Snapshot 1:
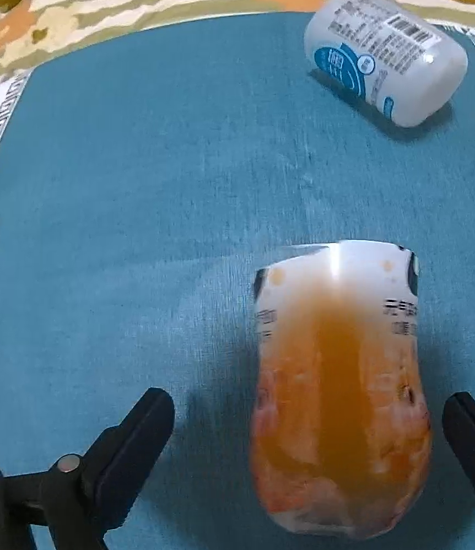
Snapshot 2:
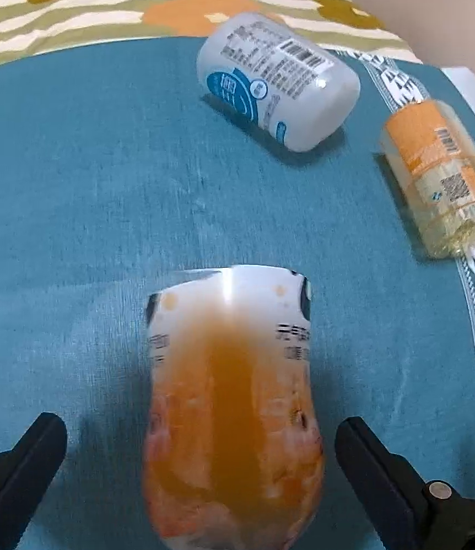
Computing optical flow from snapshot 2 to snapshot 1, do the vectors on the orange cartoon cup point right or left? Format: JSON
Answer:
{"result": "right"}
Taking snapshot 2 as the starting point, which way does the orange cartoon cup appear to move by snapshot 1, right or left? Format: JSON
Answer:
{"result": "right"}
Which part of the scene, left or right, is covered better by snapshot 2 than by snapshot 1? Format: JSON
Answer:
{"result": "right"}
